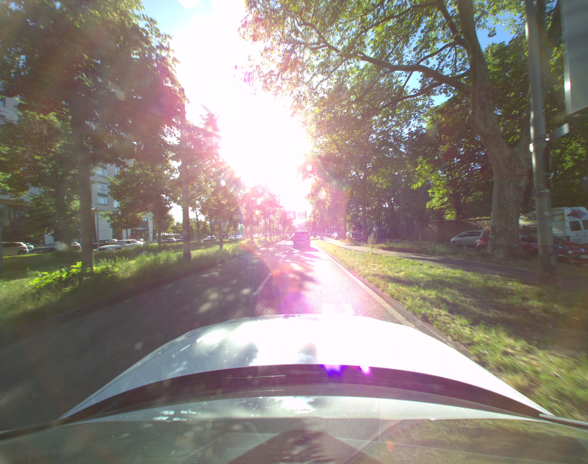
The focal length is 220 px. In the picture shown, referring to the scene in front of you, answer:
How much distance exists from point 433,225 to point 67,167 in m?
33.2

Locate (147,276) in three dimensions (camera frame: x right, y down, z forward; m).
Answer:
(-4.60, 1.39, 6.69)

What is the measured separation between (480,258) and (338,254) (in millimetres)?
6598

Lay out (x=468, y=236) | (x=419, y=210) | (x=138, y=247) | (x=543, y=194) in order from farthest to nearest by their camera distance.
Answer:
(x=419, y=210)
(x=138, y=247)
(x=468, y=236)
(x=543, y=194)

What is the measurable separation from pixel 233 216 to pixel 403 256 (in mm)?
47689

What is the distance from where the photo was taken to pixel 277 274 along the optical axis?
27.0ft

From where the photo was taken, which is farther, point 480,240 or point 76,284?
point 480,240

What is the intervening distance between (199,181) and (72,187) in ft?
35.2

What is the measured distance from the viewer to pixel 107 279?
5.24 m

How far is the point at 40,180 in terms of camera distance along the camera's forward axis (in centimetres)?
1427

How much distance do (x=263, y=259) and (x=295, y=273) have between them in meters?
5.26

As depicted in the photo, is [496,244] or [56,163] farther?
[496,244]

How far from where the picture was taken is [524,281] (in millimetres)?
5299

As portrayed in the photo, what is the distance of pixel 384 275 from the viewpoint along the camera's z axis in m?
6.60

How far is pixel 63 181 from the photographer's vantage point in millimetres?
15450

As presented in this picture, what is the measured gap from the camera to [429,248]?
11.3 m

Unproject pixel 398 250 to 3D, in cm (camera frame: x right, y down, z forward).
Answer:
(635, 124, 1395)

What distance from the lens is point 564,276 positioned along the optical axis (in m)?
5.83

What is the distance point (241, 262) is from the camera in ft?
38.7

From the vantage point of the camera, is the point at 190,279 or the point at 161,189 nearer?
the point at 190,279

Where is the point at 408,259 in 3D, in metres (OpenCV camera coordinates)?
(4.52, 1.19, 9.03)

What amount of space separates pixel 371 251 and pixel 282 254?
6.09m

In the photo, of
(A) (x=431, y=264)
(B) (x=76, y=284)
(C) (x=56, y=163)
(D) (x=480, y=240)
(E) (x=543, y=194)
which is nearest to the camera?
(E) (x=543, y=194)
